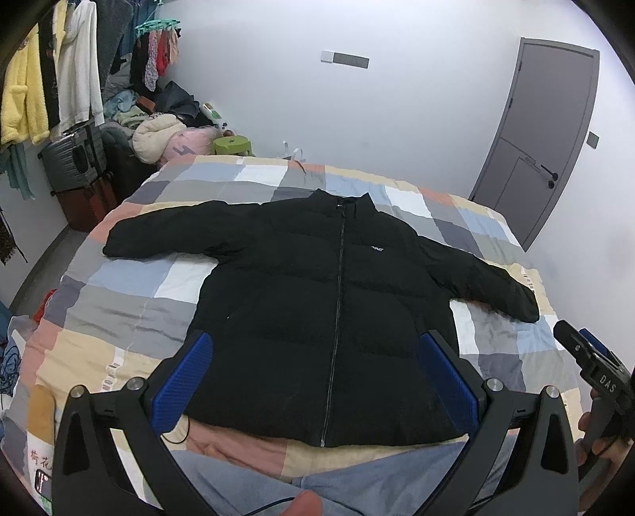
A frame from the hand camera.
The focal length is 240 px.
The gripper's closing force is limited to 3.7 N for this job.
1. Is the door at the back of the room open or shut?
The door is shut.
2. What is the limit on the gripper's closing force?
3.7 N
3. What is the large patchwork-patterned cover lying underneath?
It is lying underneath a black jacket.
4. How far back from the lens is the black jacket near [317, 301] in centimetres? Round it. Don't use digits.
forty-eight centimetres
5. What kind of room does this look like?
It looks like a bedroom with white walls.
